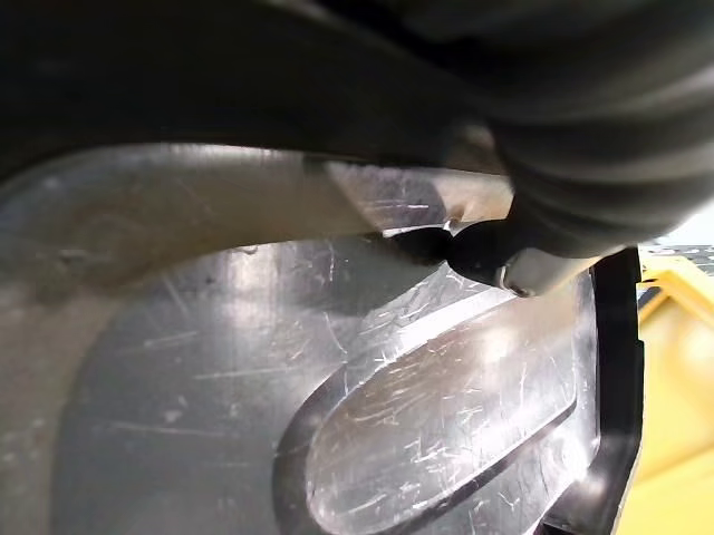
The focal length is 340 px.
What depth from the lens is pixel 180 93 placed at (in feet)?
0.210

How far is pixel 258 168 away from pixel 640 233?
91mm

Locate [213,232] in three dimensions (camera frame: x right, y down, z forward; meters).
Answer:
(-0.042, -0.013, 0.092)

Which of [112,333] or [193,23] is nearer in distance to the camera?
[193,23]

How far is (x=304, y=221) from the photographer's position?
111 millimetres

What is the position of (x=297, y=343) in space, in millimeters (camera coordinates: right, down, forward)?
(-24, 22, 116)

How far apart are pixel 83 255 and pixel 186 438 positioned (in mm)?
62

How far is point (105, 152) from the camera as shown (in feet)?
0.227

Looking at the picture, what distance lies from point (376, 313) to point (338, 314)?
1.4 centimetres

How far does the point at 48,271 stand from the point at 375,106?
0.083 metres

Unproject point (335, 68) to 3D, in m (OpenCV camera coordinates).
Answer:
(-0.007, -0.042, 0.066)

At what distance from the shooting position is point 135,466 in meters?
0.092

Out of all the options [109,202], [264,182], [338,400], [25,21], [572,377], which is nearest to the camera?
[25,21]

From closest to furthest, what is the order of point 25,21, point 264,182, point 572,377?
1. point 25,21
2. point 264,182
3. point 572,377

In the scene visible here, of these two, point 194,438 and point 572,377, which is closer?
point 194,438

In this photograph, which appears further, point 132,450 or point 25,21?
point 132,450

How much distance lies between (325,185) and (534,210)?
0.209ft

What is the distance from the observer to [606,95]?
0.046 m

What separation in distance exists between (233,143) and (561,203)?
78 mm

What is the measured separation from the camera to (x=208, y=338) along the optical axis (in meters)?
0.103

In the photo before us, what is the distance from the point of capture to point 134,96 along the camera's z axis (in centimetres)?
6.1

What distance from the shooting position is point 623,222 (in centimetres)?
6.6

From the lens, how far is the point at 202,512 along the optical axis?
112mm
